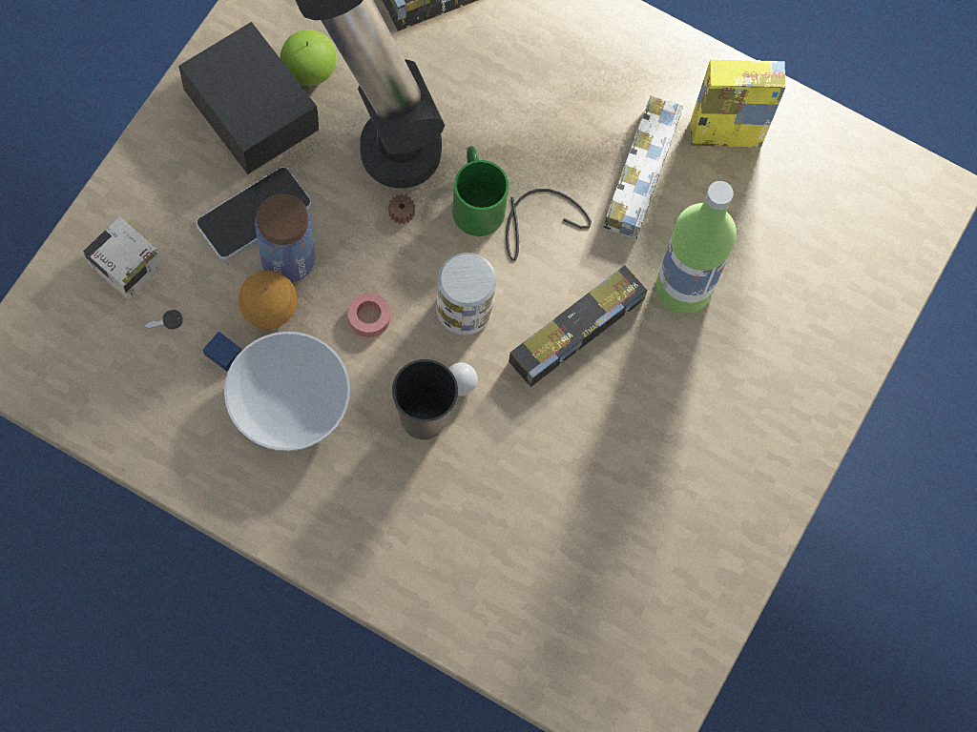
- the depth at the jar at (x=285, y=236)?
- roughly 7.9 feet
- Depth to the key at (x=168, y=320), please.
- roughly 8.2 feet
- Work out how far the box at (x=249, y=97) is from the camera's viewpoint.
- roughly 8.3 feet
- From this vantage point, how far off is the surface at (x=754, y=312)?
- roughly 8.3 feet
- What's the depth to the surface at (x=484, y=179)?
- roughly 8.4 feet
